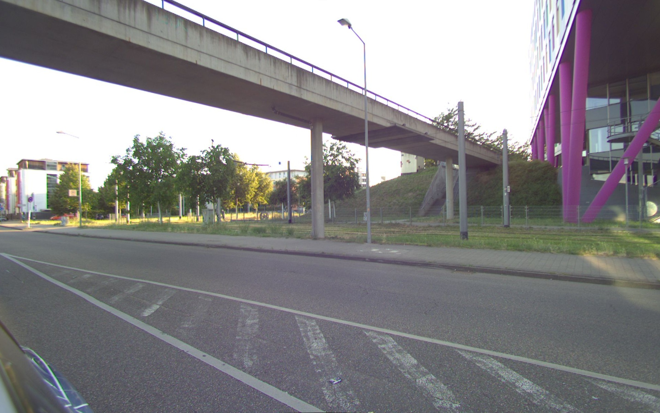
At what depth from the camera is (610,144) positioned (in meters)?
29.5

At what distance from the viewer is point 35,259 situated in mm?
10963

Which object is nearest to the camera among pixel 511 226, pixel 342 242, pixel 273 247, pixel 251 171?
pixel 273 247

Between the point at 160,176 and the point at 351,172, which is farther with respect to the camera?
the point at 351,172

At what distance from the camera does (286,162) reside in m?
32.0

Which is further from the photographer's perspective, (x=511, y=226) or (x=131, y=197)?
(x=131, y=197)

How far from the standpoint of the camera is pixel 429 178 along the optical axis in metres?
42.5

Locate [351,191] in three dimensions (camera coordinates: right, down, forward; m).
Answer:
(2.61, -1.33, 33.41)

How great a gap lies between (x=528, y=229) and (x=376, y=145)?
11.0m

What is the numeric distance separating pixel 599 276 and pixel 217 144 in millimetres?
22123

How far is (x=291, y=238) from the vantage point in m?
17.3

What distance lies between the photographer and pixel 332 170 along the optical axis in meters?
33.5

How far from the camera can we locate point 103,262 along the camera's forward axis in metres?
10.4

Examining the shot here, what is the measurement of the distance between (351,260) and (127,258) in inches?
286

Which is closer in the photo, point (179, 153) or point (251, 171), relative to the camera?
point (179, 153)

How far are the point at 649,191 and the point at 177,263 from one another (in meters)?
29.6

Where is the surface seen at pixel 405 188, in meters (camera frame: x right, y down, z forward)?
(10.11, -2.11, 43.15)

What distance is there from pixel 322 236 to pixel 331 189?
1717cm

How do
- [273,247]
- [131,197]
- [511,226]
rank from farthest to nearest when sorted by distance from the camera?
1. [131,197]
2. [511,226]
3. [273,247]

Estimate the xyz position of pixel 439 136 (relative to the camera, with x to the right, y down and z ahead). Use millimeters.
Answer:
(8532, -4993, 25519)

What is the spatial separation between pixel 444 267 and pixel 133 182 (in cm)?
2669

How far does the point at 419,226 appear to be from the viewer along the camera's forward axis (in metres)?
25.5

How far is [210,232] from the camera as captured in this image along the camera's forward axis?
75.5 feet
